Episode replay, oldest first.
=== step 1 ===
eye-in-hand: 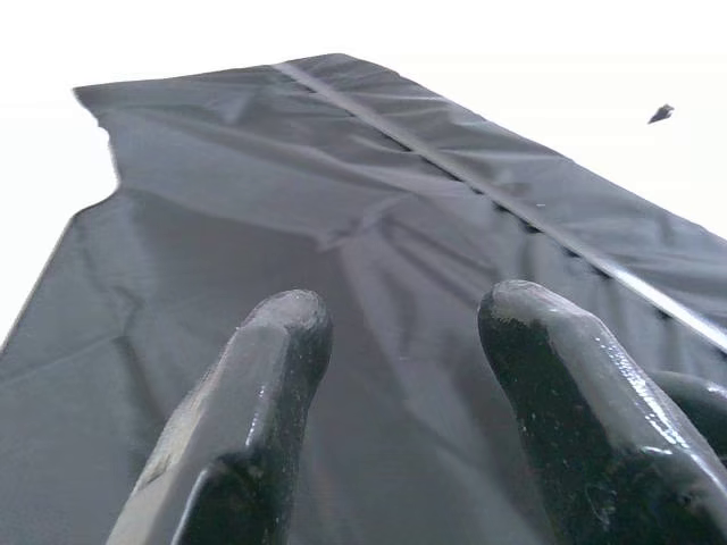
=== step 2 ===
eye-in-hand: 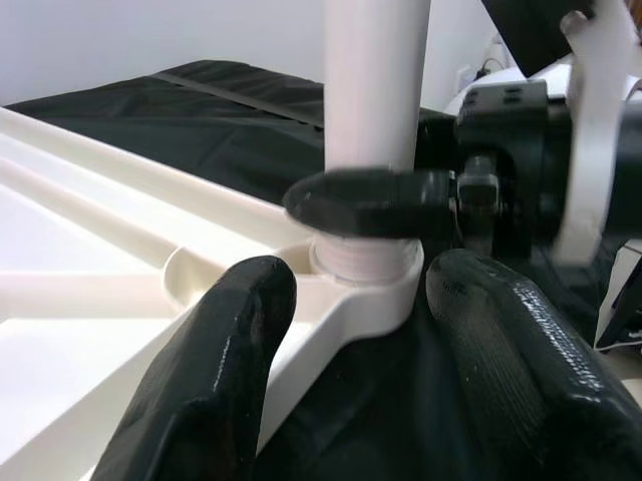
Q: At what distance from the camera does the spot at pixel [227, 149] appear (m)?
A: 0.35 m.
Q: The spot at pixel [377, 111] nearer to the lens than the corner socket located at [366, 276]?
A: Yes.
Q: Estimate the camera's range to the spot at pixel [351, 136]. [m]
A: 0.15 m.
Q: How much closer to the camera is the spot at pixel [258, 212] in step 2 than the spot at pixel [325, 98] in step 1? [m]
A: 0.14 m.
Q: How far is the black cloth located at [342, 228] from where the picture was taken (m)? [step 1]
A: 0.24 m.
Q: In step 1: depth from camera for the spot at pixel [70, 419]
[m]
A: 0.17 m.
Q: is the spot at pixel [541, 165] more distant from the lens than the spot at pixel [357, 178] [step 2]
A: No.
